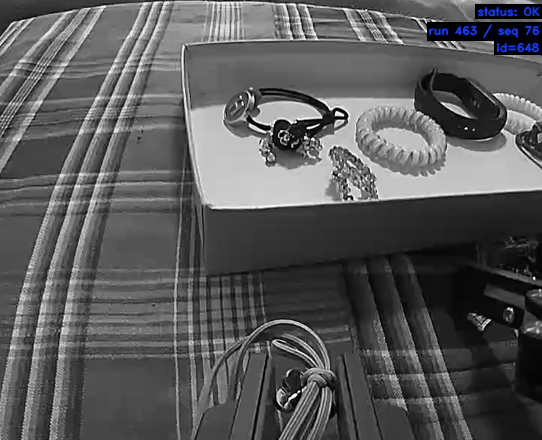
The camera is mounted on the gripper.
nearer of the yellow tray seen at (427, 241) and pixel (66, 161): the yellow tray seen at (427, 241)
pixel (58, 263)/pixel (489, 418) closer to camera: pixel (489, 418)
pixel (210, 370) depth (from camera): 15 centimetres
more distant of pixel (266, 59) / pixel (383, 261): pixel (266, 59)
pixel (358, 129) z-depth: 25 centimetres
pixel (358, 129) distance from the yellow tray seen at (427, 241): 8 centimetres
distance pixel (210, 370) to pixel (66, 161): 14 centimetres
